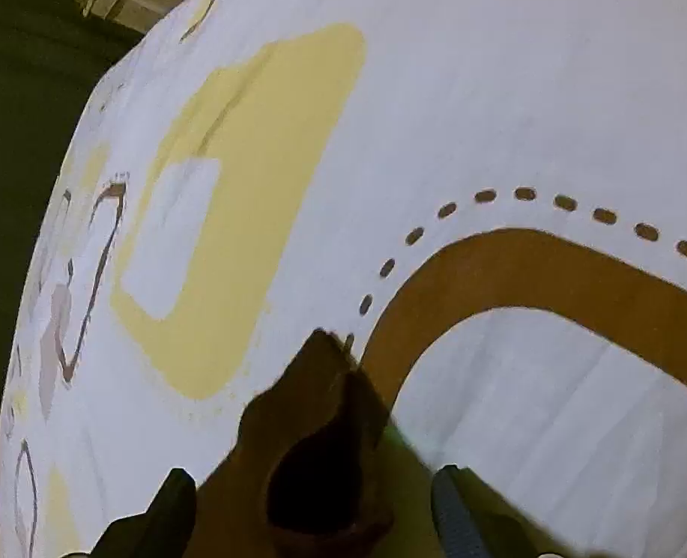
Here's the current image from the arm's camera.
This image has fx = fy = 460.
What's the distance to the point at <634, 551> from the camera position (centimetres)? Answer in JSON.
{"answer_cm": 6.8}

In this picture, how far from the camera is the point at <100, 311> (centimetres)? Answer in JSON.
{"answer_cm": 32.9}

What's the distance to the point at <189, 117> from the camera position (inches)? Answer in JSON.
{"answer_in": 11.6}

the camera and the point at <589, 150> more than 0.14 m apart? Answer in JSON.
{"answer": false}

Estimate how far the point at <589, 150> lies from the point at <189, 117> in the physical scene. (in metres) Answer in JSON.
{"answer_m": 0.264}

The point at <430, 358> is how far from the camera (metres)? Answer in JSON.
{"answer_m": 0.121}

